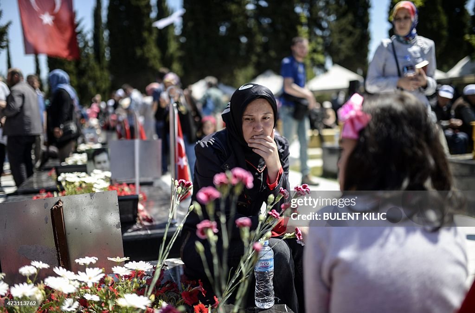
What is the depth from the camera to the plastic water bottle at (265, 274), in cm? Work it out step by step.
Edge pixels: (265, 240), (265, 309)
Actual size across the view ≈ 35.8 cm
Size in pixels = 309 - 240 = 69 px
Focal length ≈ 430 px
Distance = focal length · actual size / size in pixels = 430 · 35.8 / 69 = 223.1 cm
